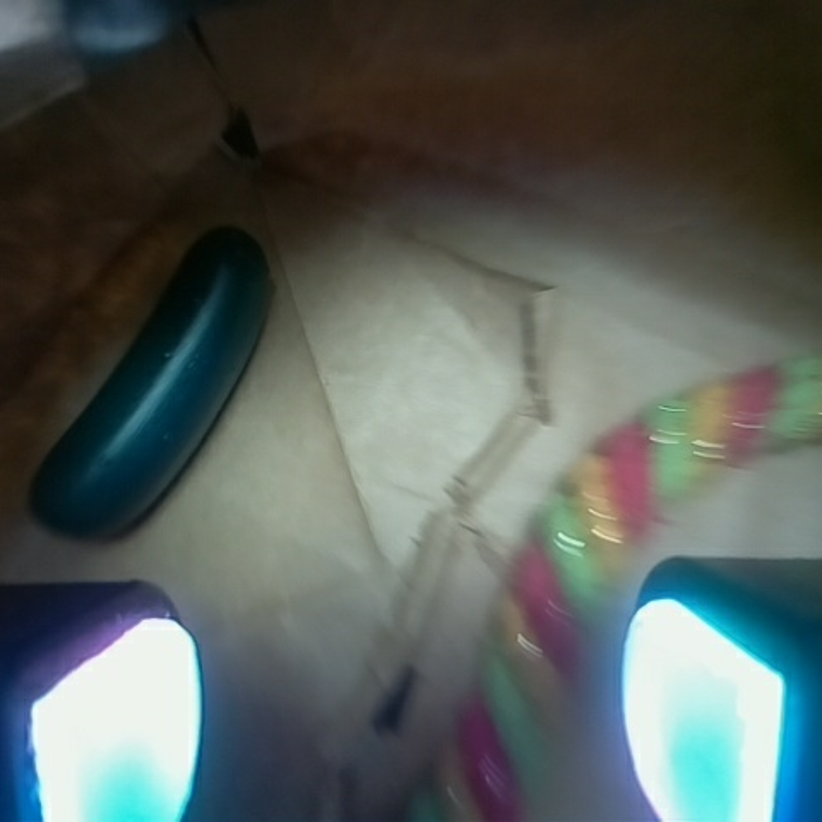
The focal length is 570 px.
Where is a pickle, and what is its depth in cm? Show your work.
Pixel: (154, 386)
Endpoints: (66, 535), (263, 249)
Apparent size = √((263 - 66)² + (535 - 249)²) = 347 px
Actual size ≈ 7.5 cm
Distance = focal length × actual size / apparent size = 570 × 7.5 / 347 = 12.3 cm
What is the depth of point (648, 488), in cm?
11.0
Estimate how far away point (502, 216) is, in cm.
13.0
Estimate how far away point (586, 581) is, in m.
0.108
